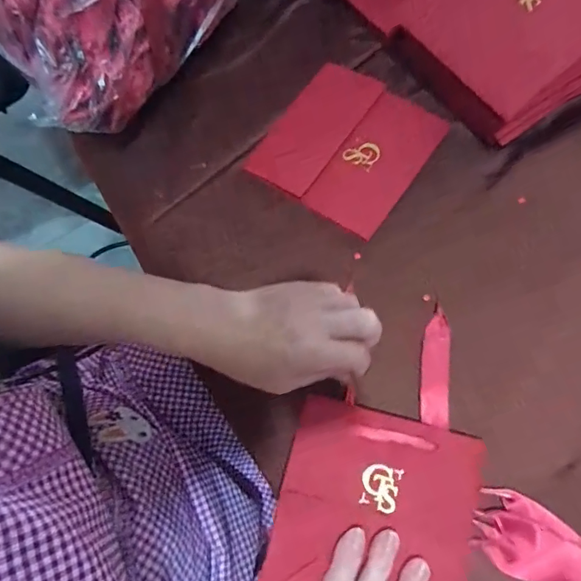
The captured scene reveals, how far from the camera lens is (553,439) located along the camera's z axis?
0.34m

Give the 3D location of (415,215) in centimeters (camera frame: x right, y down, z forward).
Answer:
(10.9, -6.5, 39.2)

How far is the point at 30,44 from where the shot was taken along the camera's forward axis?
0.38 m

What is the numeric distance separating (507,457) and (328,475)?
0.14 m

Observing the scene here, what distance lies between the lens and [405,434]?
1.120 feet

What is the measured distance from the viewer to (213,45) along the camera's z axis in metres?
0.47

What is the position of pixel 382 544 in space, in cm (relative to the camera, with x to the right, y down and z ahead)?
(6.5, 17.7, 31.8)

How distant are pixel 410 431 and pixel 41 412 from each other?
0.25 metres

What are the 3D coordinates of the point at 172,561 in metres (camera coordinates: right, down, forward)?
(-0.088, 0.205, 0.357)

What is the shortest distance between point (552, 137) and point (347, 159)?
0.618ft

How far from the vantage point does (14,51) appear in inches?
15.14

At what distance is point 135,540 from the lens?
13.44 inches

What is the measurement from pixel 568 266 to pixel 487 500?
7.89 inches

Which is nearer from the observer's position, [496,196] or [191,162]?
[496,196]

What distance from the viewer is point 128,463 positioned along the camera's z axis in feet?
1.24

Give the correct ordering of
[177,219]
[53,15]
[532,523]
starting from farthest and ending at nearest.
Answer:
1. [177,219]
2. [53,15]
3. [532,523]

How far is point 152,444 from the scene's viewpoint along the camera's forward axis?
407 mm

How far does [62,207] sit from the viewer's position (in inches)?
30.27

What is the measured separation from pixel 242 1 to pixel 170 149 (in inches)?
6.89

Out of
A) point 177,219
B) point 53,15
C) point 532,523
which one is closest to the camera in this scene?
point 532,523

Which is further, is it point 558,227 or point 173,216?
point 173,216

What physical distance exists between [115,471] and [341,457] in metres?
0.17

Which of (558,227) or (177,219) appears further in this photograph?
(177,219)
